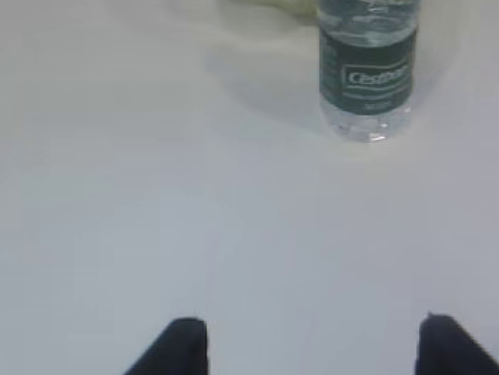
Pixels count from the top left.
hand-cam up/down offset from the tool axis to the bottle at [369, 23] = up 1.7 centimetres
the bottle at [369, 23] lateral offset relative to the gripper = right 3.5 centimetres
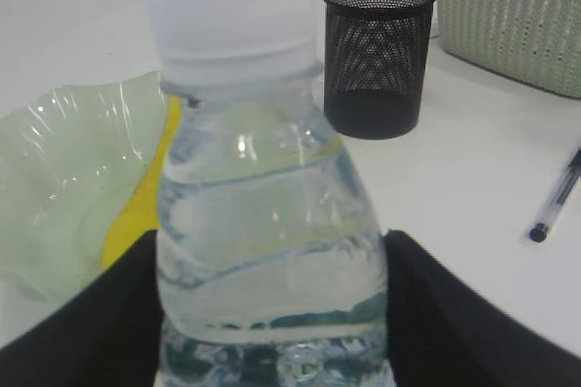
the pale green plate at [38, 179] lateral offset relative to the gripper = left 14.9 centimetres
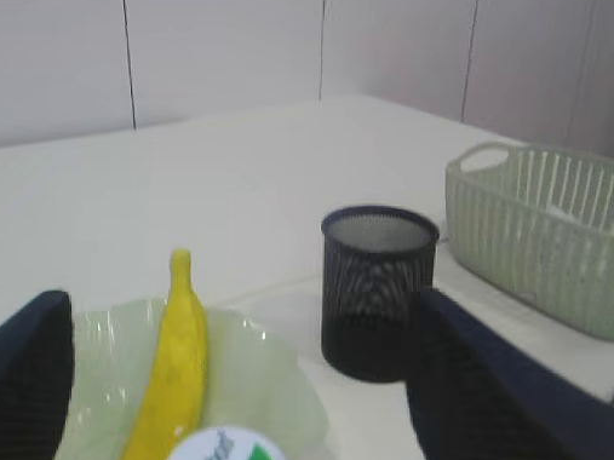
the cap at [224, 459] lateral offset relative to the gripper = left 0.3 centimetres
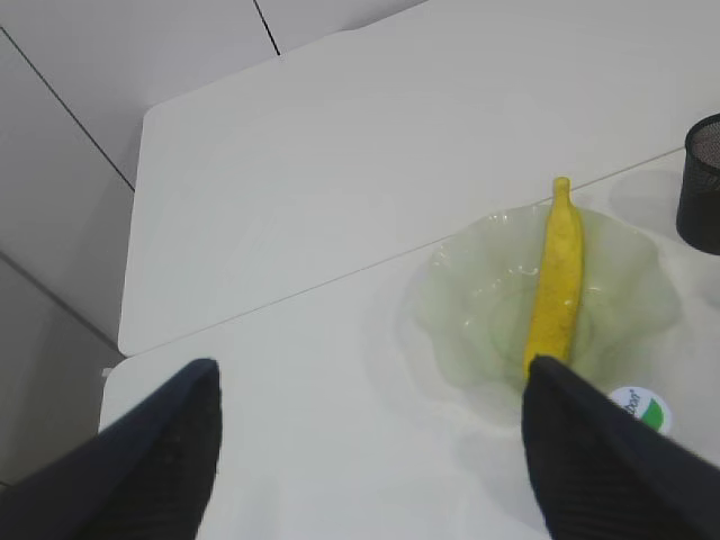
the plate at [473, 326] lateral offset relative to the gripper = right 10.5 centimetres
